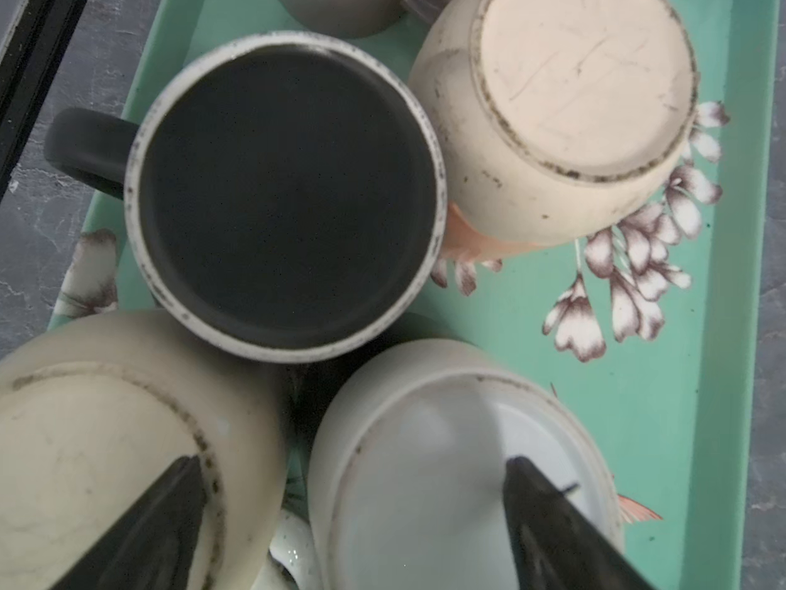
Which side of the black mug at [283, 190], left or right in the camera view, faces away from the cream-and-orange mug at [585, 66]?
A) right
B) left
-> B)
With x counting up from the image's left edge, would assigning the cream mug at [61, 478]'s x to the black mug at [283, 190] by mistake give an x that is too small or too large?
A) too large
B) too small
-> B)
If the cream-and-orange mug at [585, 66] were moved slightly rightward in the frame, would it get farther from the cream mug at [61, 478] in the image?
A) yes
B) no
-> A)
